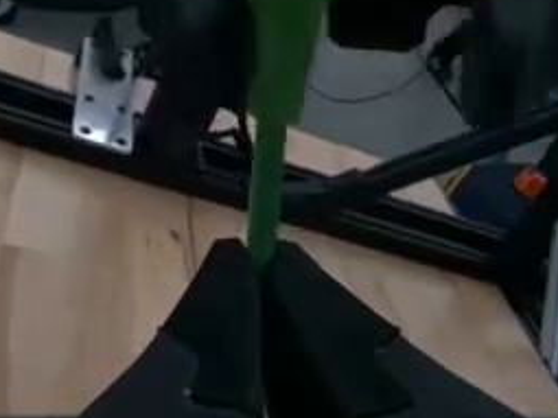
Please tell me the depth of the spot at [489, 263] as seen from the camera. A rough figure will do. around 73cm
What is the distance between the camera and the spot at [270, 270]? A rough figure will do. around 10cm
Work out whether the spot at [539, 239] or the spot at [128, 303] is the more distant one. the spot at [539, 239]
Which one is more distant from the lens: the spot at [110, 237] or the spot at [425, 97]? the spot at [425, 97]
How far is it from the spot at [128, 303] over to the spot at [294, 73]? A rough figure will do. around 39cm
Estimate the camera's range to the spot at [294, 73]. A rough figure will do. around 10cm
